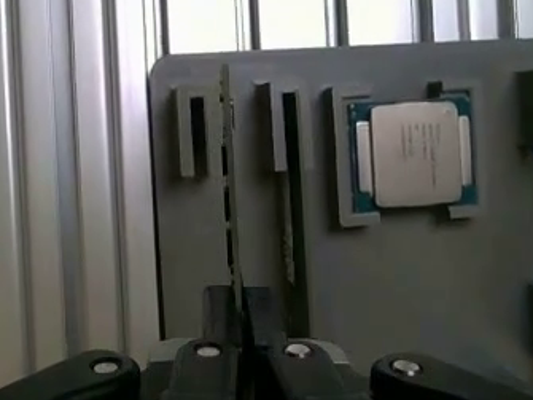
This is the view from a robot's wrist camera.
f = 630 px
### What width must the gripper clear to close on the square silver processor chip at (419, 158) (millimetres)?
38 millimetres

### Let me know the depth of the grey parts holder at (433, 281). [millimetres]
267 millimetres

### Tell me the distance between the grey parts holder at (433, 281) and the square silver processor chip at (419, 158). [millimetres]
56 millimetres

